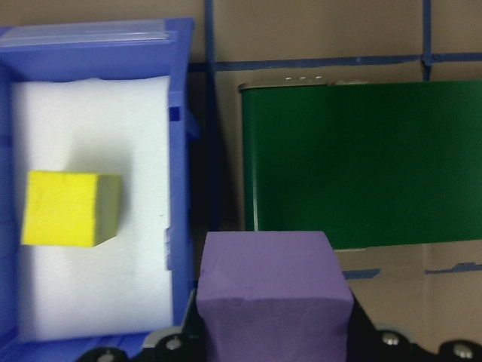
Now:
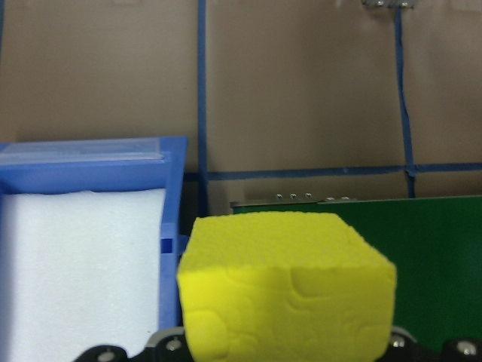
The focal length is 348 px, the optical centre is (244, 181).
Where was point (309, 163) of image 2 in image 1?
[321, 52]
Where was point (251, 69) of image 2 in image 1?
out of view
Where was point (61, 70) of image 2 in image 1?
out of view
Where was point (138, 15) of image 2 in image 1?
out of view
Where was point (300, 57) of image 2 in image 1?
out of view
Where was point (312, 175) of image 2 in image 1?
[324, 65]
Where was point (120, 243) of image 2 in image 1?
[130, 132]
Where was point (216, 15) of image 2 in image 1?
out of view
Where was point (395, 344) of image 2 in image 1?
on the gripper
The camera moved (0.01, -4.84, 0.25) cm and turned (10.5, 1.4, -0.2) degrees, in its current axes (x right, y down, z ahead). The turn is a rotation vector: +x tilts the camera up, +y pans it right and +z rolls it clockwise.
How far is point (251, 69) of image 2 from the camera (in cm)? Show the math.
Match in image 1: out of view, so can't triangulate
Estimated depth ≈ 41.7 cm
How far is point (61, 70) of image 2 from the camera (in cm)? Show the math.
Match in image 1: out of view, so can't triangulate
Estimated depth ≈ 40.7 cm
